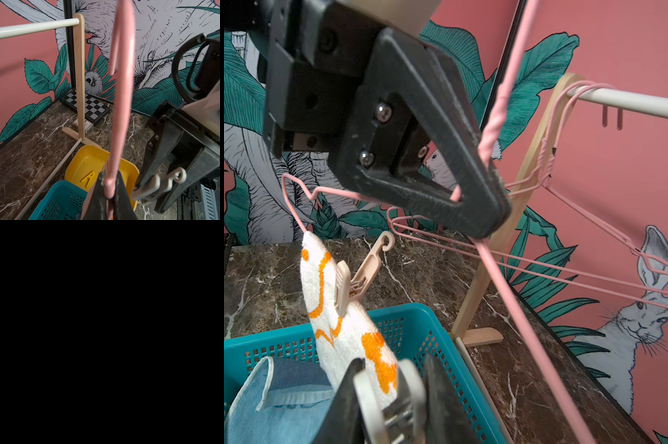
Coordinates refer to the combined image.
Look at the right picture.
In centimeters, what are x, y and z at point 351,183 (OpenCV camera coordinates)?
(-4.8, -1.8, 11.8)

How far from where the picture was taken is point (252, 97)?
46.0 centimetres

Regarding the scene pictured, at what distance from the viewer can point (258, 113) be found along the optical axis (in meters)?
0.478

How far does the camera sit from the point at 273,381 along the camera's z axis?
0.288 meters

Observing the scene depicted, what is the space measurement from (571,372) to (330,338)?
1.827 feet

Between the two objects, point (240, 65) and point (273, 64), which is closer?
point (273, 64)

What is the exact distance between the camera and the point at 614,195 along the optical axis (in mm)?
583

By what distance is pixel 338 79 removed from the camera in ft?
0.323

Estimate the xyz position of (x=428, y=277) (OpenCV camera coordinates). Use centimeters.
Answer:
(-5.4, 14.0, 67.4)

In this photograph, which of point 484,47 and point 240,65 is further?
point 484,47

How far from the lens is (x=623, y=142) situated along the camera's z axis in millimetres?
567

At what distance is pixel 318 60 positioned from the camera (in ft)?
0.277

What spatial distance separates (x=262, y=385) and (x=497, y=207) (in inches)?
16.26

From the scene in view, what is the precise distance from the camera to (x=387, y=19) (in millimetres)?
103

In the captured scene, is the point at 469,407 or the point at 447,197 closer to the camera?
the point at 447,197

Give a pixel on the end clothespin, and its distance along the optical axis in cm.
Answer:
(410, 388), 7.2 cm

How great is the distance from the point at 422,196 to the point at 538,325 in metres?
0.645

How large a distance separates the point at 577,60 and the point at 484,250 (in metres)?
0.666
